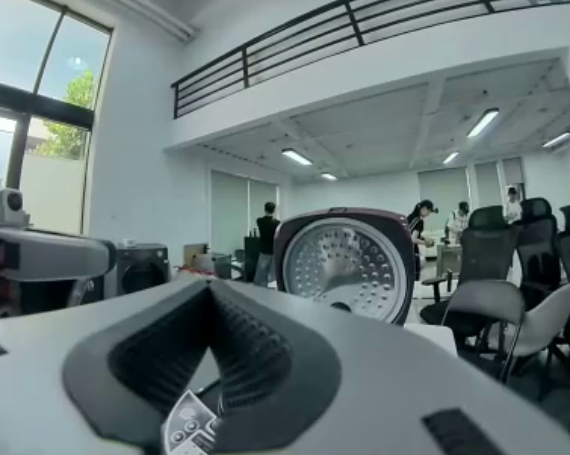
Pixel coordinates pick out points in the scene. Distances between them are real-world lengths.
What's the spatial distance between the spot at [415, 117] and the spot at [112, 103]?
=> about 461 centimetres
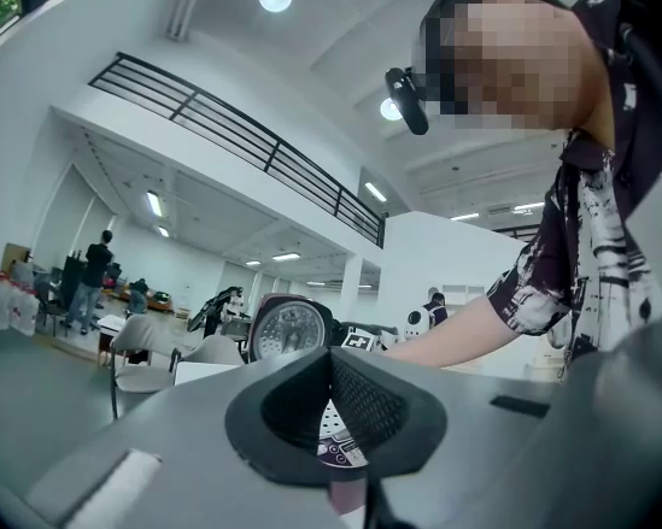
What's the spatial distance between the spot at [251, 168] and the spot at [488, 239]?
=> about 402 centimetres
